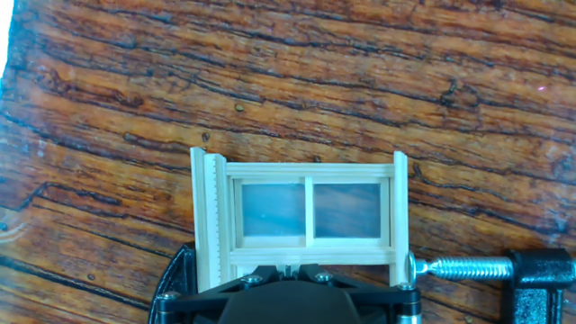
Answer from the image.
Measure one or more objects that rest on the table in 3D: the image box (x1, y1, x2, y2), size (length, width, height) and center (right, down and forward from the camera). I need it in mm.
1. white miniature window frame: [191, 148, 409, 292], [148, 95, 24], [9, 40, 288] mm

